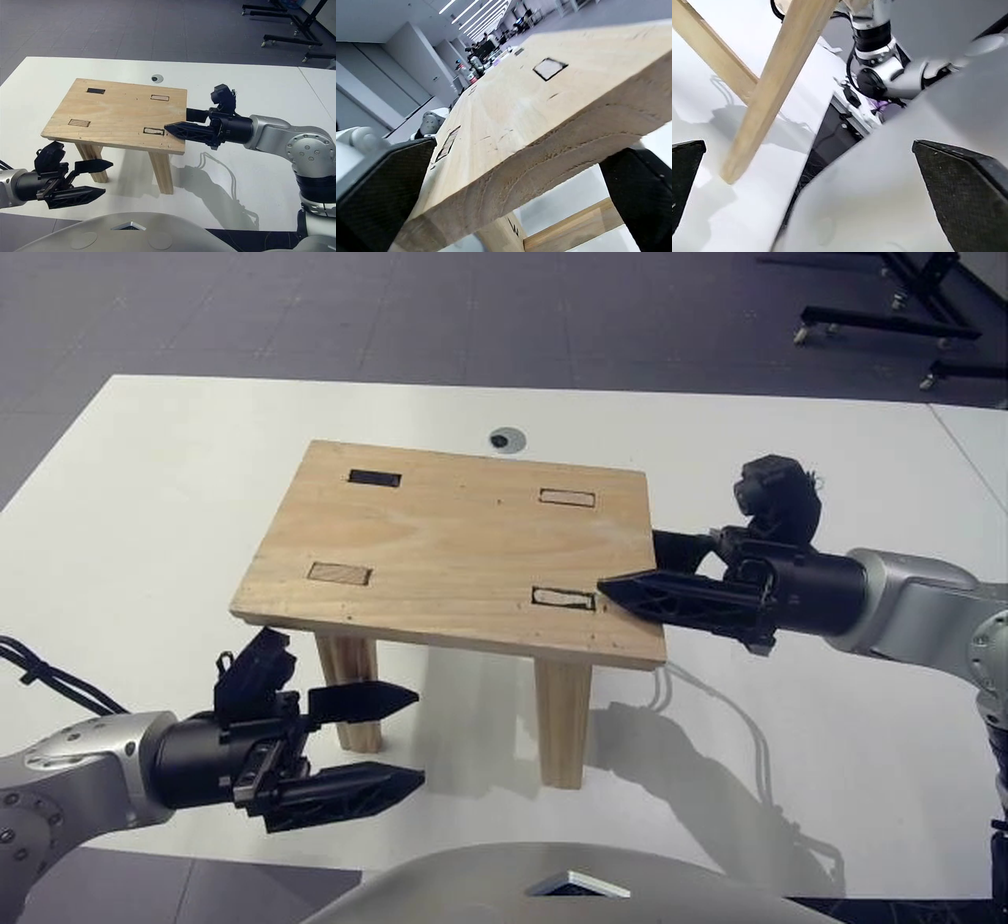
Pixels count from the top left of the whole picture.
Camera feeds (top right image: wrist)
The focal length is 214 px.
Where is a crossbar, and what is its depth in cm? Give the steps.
Pixel: (709, 48)
Opposite edges: (697, 54), (717, 35)
Size in pixels = √((717 − 697)² + (54 − 35)²) = 28 px
True size ≈ 2.8 cm
Distance = focal length × true size / size in pixels = 214 × 2.8 / 28 = 21.4 cm
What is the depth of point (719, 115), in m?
0.29
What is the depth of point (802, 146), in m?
0.40
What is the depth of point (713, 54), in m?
0.21
